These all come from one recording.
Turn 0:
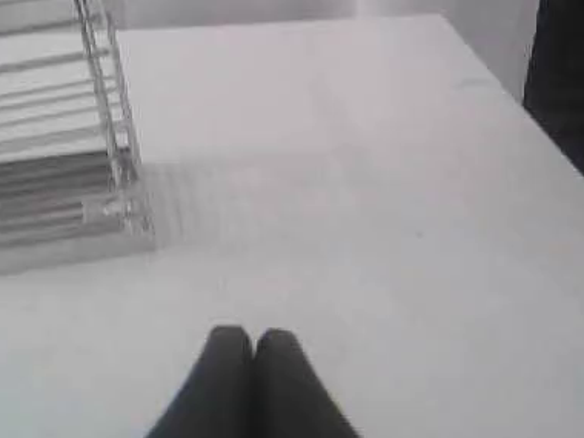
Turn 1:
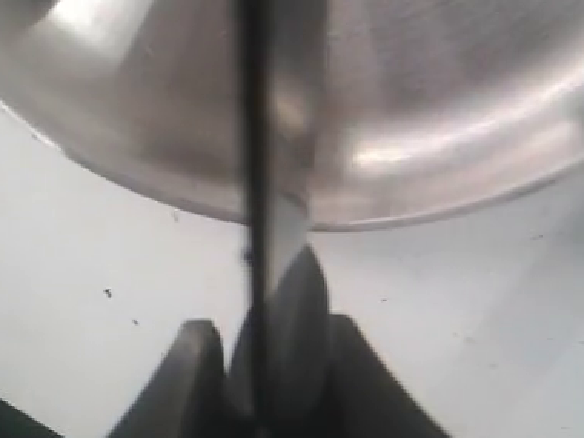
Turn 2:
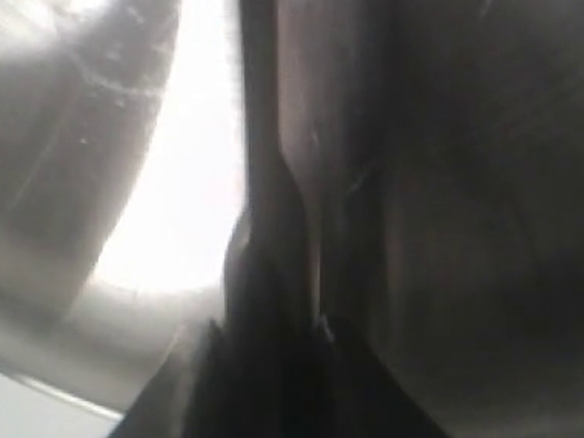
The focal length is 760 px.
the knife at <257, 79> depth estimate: 12.0 cm
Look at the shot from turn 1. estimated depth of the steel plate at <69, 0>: 21.2 cm
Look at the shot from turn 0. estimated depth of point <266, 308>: 38.3 cm
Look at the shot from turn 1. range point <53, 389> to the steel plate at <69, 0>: 15.3 cm
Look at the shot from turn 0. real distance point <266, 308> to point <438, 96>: 25.6 cm
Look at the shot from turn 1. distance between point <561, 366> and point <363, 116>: 9.6 cm
